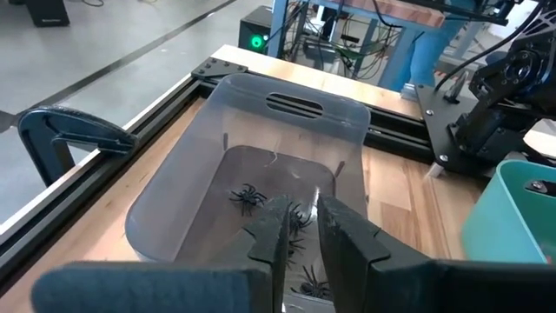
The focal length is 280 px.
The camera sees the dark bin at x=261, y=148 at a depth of 0.32 meters.
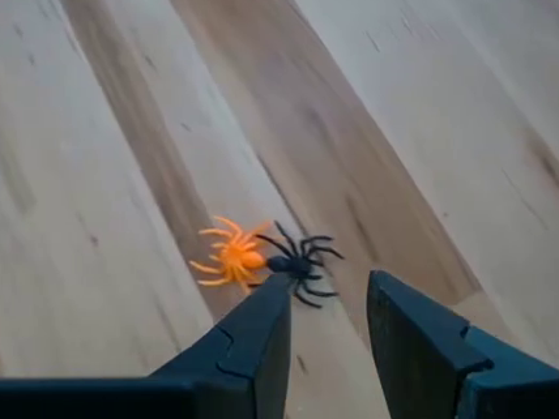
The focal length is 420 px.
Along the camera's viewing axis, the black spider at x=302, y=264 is 0.15 meters out.
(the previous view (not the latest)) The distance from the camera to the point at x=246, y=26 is 1.74 meters.
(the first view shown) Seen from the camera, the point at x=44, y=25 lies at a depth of 2.45 meters.
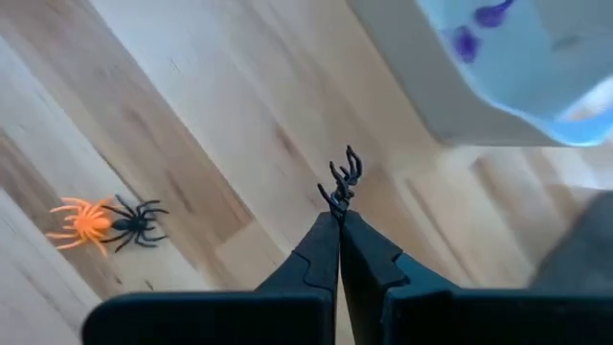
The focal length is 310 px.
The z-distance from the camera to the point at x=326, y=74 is 0.19 meters.
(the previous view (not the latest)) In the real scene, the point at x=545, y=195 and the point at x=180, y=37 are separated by 0.15 meters, point to point.
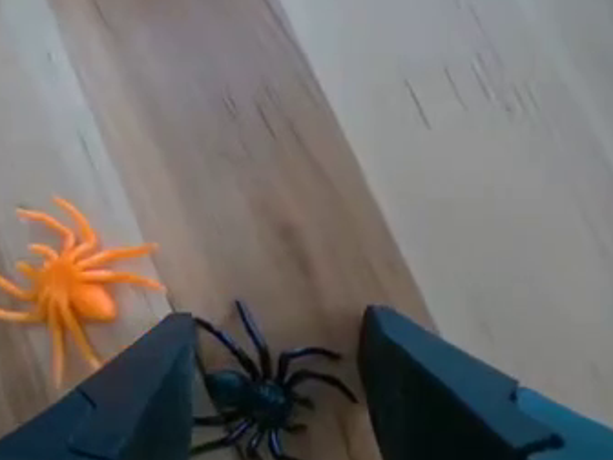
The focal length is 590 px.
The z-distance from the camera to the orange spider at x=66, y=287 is 0.10 meters.
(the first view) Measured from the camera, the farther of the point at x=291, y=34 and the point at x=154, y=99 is the point at x=291, y=34.
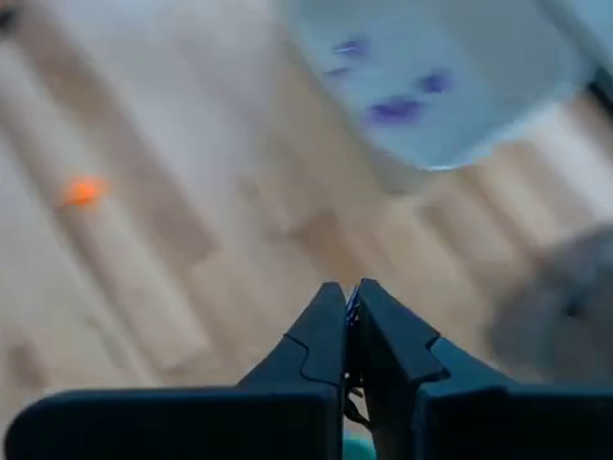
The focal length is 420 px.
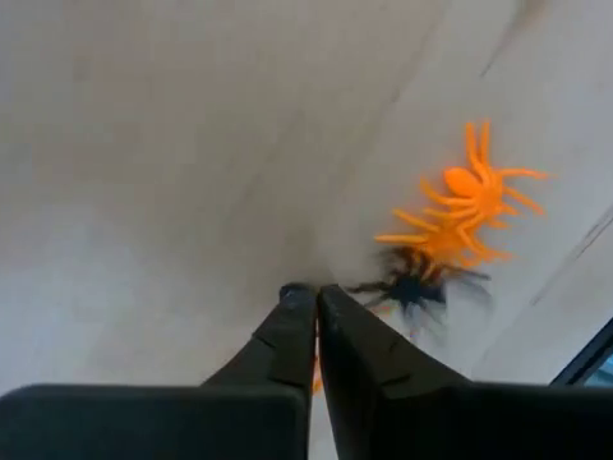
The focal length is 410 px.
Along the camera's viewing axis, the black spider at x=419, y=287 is 0.12 meters out.
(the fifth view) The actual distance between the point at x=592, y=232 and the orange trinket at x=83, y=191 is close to 0.39 meters.
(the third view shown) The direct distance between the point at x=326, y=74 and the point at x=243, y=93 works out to 0.05 meters.
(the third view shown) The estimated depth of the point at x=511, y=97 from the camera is 0.22 meters.
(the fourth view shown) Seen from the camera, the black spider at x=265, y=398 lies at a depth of 0.10 meters.
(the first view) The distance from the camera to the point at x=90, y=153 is 0.25 meters.
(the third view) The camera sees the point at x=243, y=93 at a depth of 0.18 meters.
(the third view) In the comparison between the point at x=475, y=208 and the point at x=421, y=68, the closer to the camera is the point at x=421, y=68.
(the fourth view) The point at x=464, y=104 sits 0.11 meters from the camera.
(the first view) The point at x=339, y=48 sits 2.26 meters from the camera.
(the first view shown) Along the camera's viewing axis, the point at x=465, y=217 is 0.29 meters out.
